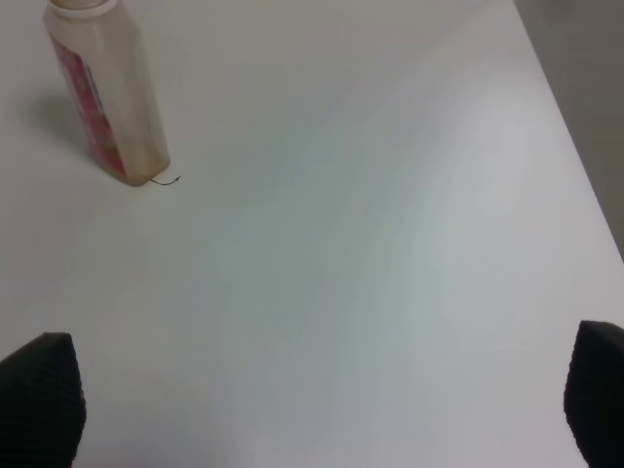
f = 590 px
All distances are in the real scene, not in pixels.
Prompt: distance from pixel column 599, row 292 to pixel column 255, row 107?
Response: ~0.311 metres

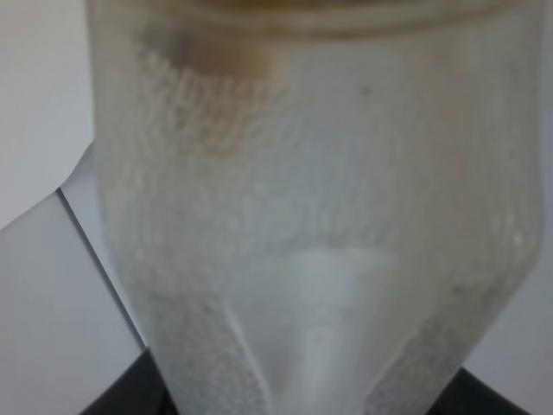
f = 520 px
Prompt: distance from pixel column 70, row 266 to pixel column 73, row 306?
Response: ~0.027 metres

